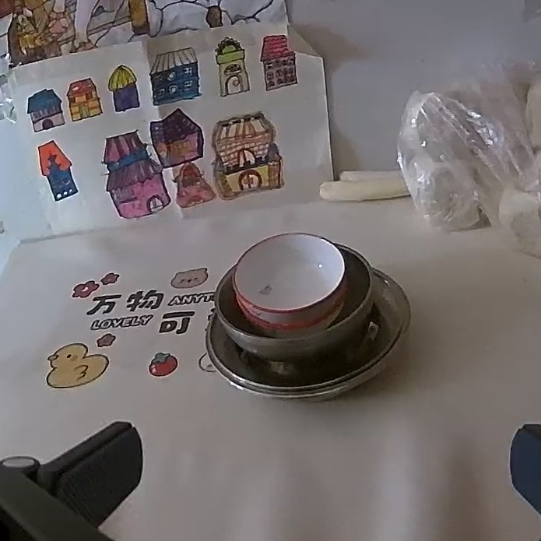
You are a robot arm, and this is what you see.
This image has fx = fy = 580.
Input: Suppose the lens faces south horizontally: is the grey steel bowl located at [360, 294] more to the west or east of the image centre?
A. east
B. west
Output: B
Input: To look directly at the grey steel bowl located at [360, 294], should a person facing the camera head-on turn right or left?
A. right
B. left
Output: B
